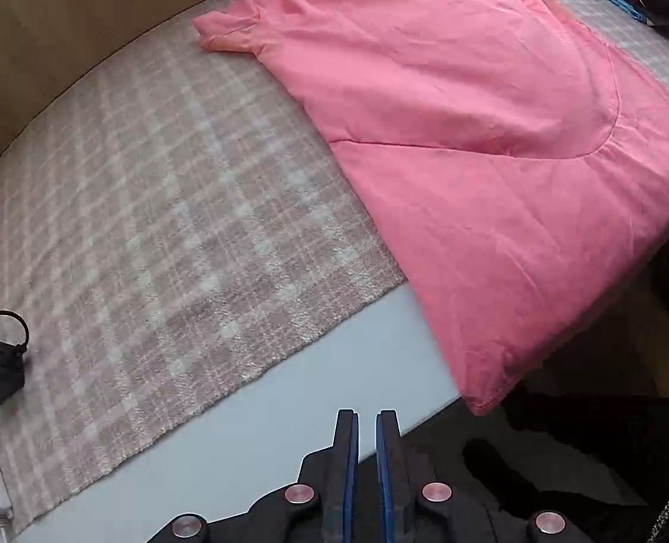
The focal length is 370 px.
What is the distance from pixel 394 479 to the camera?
0.256ft

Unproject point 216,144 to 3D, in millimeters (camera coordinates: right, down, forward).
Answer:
(-107, -117, 308)

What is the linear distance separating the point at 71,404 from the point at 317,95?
0.350 meters

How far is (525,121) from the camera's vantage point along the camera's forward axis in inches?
10.96

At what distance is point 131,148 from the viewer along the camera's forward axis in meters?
0.328

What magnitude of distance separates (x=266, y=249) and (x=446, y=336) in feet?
0.459

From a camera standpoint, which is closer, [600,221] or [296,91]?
[600,221]

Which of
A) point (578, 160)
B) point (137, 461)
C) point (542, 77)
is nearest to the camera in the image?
point (137, 461)

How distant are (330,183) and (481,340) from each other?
15.9cm

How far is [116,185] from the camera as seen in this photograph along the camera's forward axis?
313 millimetres

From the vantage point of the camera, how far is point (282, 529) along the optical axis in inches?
2.37

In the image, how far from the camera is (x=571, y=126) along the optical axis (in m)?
0.272

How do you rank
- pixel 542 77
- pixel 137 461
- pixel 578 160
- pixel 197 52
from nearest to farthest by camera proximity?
pixel 137 461
pixel 578 160
pixel 542 77
pixel 197 52

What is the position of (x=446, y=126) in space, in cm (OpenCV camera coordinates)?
(9.0, -12.5, 28.2)

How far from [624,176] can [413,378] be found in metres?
0.268

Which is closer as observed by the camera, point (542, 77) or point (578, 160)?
point (578, 160)

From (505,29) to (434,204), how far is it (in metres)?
0.291

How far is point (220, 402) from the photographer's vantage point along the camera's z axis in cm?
22.8

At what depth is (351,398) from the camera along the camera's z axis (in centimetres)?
22.0

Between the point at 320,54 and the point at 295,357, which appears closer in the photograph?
the point at 295,357

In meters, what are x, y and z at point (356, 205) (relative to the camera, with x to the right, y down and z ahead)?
(0.016, -0.049, 0.267)

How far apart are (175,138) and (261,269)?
0.592 ft

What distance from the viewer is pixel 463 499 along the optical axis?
65 mm
